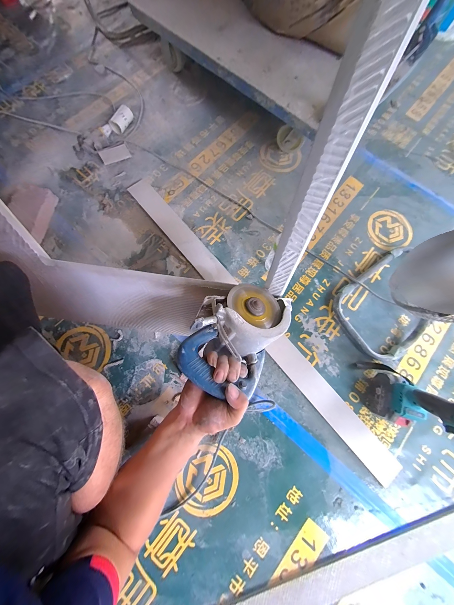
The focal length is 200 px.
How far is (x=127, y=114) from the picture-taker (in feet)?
2.537

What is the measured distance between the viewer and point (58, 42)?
893mm

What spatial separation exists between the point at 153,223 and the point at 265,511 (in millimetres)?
904

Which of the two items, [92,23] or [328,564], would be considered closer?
[328,564]

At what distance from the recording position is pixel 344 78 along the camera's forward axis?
0.160m

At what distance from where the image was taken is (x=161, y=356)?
0.604m

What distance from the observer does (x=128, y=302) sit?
1.514 ft

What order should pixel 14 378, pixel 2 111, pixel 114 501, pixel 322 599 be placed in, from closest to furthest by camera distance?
pixel 14 378
pixel 114 501
pixel 322 599
pixel 2 111

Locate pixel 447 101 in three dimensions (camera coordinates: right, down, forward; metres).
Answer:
(0.961, -0.877, 0.882)

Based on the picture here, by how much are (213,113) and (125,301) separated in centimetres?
85.5

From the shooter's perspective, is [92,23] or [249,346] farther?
[92,23]

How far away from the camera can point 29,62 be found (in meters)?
0.869

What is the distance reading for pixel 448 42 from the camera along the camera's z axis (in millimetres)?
954

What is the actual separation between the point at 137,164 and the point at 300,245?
77.5cm

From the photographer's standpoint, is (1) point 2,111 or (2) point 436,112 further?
(2) point 436,112

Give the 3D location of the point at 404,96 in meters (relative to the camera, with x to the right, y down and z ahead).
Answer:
(0.765, -0.890, 0.874)

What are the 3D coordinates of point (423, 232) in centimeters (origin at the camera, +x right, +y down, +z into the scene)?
(69.4, -24.6, 71.5)

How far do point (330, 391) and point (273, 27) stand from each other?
3.922 feet

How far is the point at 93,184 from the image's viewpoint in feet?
2.398

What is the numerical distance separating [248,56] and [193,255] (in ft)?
2.272

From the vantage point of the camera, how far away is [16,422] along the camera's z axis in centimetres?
16.8

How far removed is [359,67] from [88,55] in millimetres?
1342

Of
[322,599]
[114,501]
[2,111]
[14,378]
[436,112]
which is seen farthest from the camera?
[436,112]
